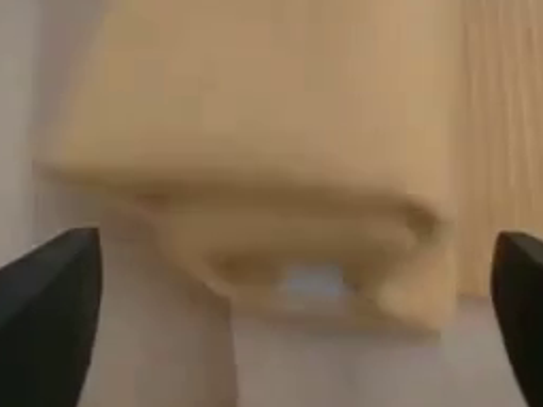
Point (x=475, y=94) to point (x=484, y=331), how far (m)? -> 0.060
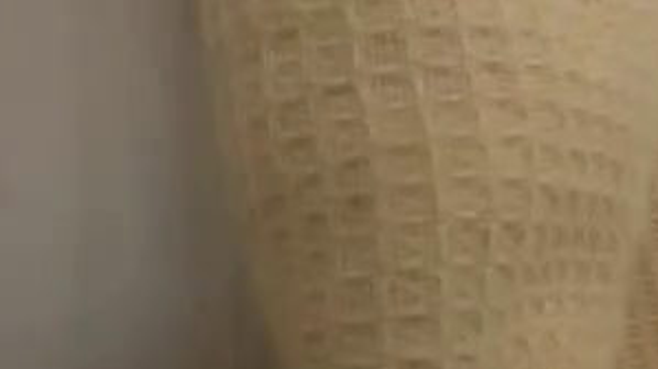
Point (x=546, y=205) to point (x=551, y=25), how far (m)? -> 0.022
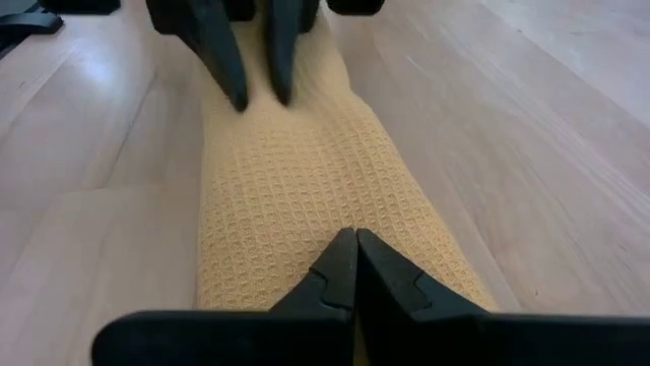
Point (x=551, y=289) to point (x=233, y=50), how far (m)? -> 0.157
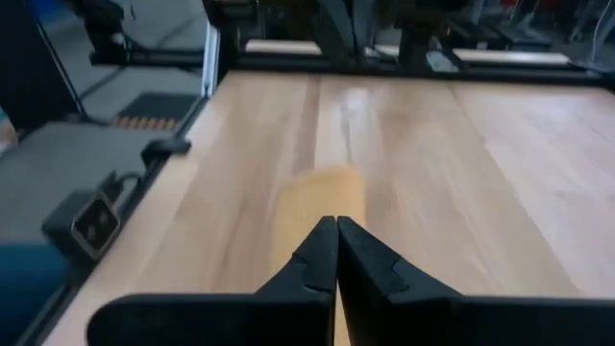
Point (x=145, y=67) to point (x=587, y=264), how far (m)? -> 0.759
